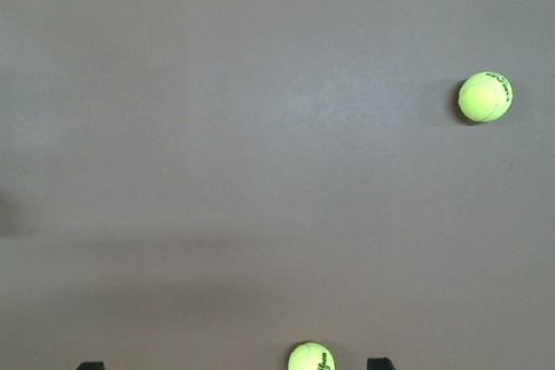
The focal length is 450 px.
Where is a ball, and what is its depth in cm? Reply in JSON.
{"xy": [311, 368], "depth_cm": 62.5}
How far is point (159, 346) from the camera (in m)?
0.685
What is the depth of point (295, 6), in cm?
62.5
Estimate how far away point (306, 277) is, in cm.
67.0
